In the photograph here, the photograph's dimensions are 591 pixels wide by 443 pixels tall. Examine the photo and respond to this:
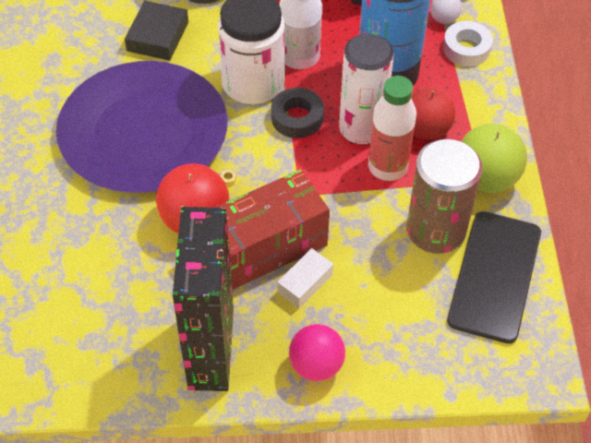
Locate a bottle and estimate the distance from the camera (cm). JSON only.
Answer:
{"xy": [392, 130], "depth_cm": 115.3}

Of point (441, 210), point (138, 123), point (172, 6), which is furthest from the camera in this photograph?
point (172, 6)

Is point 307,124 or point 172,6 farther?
point 172,6

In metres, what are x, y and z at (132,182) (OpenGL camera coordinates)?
(-0.181, 0.044, -1.207)

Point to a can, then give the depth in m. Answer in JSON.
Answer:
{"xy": [443, 196], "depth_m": 1.081}

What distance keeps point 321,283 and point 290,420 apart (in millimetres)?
157

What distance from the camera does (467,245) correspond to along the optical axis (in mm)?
1169

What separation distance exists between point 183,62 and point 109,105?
0.111m

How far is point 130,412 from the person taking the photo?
1.063m

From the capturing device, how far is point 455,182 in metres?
1.074

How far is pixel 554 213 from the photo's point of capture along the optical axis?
2.183 m

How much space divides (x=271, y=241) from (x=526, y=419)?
31.2 cm

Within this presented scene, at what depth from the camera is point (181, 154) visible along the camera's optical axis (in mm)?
1239

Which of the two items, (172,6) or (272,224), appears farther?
(172,6)

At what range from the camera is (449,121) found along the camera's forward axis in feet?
4.026

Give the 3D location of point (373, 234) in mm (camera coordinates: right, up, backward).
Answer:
(85, -15, -1185)

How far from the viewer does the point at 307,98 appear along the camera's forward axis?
1.270 metres

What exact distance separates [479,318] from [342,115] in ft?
0.935

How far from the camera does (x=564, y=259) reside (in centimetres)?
212.1
